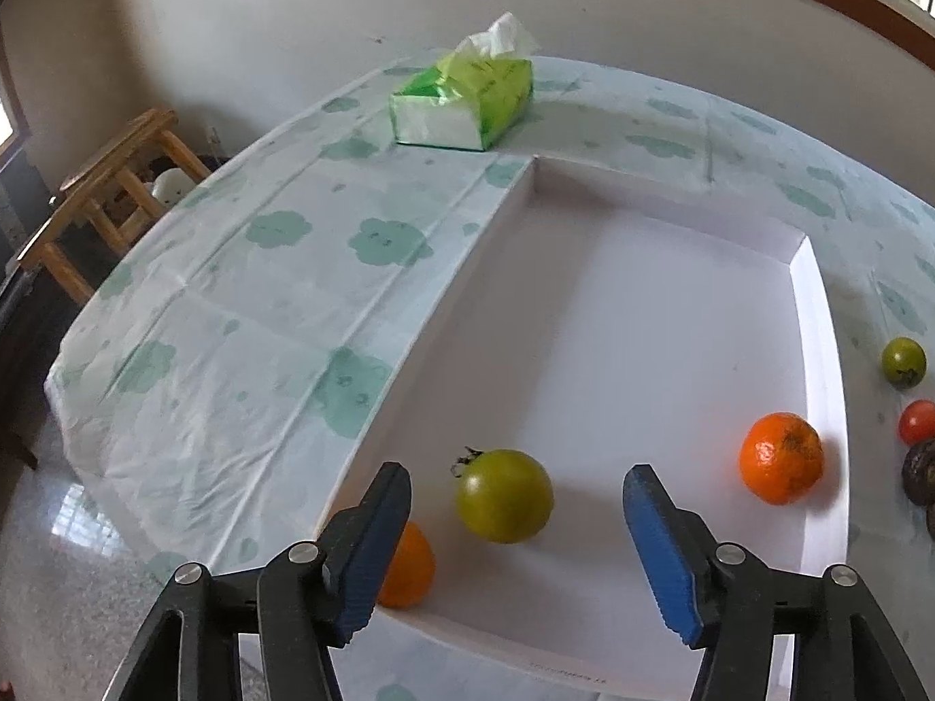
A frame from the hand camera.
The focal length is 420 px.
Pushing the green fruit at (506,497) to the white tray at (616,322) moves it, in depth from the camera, farther
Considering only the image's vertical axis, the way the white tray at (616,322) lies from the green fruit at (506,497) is up.
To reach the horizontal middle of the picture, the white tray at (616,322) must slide left.
